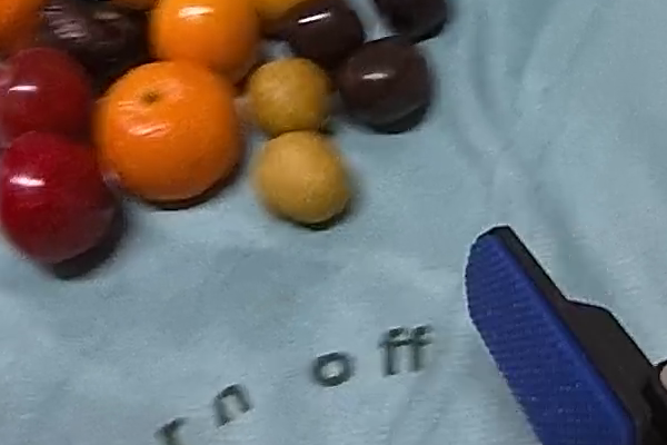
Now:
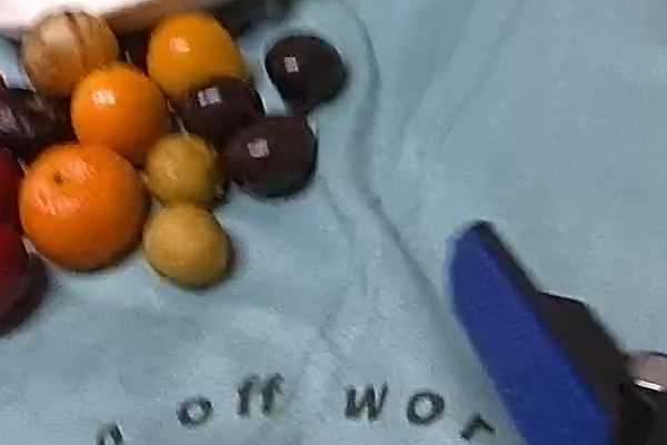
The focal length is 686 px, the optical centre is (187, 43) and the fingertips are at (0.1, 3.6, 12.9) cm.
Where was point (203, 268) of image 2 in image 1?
[328, 204]
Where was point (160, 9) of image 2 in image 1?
out of view
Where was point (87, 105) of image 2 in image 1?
[173, 17]
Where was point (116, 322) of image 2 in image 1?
[221, 264]
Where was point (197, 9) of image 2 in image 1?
out of view
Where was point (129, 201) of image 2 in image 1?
[228, 127]
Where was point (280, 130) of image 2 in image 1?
[400, 56]
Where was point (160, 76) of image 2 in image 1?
out of view
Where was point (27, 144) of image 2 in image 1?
[101, 58]
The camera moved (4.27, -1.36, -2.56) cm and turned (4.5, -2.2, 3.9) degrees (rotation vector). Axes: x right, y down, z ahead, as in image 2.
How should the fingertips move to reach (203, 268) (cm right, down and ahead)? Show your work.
Same point in image 1: (328, 204)
Lens distortion: small
Without the rotation = (328, 204) rotated by (-4.5, 2.2, -3.9) degrees = (372, 252)
Shift in x = 372 - 203 = 169 px
Pixels from centre = 372 - 187 = 185 px
Depth = (focal length · move right - pixels from centre · move ahead) / shift = (686 · 4.27 - 185 · (-2.56)) / 169 = (2929.22 - (-473.6)) / 169 = 3402.82 / 169 = 20.1 cm
Right of the camera ≈ 0.5 cm
Down from the camera ≈ 6.9 cm
Offset = (right, down, depth) - fingertips = (0.5, 6.9, 20.1) - (0.1, 3.6, 12.9) = (0.4, 3.3, 7.2) cm
Between the fingers? no
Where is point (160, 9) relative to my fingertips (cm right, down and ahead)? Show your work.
Same point in image 1: out of view, so can't triangulate
Depth ≈ 29.5 cm
Right of the camera = (x - centre x) · depth / focal length = (160 - 187) · 29.5 / 686 = -1.2 cm
Down from the camera = (y - centre y) · depth / focal length = (9 - 43) · 29.5 / 686 = -1.5 cm
Offset = (right, down, depth) - fingertips = (-1.2, -1.5, 29.5) - (0.1, 3.6, 12.9) = (-1.3, -5.1, 16.6) cm
Between the fingers? no
